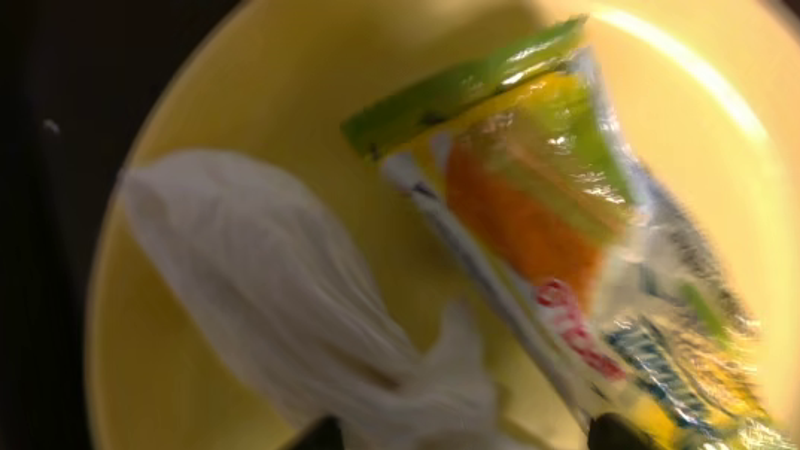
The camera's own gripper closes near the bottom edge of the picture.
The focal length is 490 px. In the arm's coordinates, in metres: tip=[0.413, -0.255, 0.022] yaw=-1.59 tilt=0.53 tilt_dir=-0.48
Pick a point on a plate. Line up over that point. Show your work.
Plate: pixel (742, 116)
Where the gripper would land: (452, 433)
Gap right in the picture ≈ 0.079 m
Gap up in the picture ≈ 0.075 m
Picture right, in the arm's axes = (cos(yaw), sin(yaw)) = (cos(-1.59), sin(-1.59)) = (-0.019, -1.000)
Picture up, in the arm's axes = (-sin(yaw), cos(yaw)) = (1.000, -0.019)
Move = gap right * picture right + gap up * picture up = 0.079 * (-0.019, -1.000) + 0.075 * (1.000, -0.019) = (0.073, -0.080) m
Target = tip + move = (0.413, -0.255) + (0.073, -0.080) = (0.486, -0.335) m
Length of the move = sqrt(0.073^2 + (-0.080)^2) = 0.108 m
Already lined up (within 0.02 m)? 0.108 >= 0.02, so no
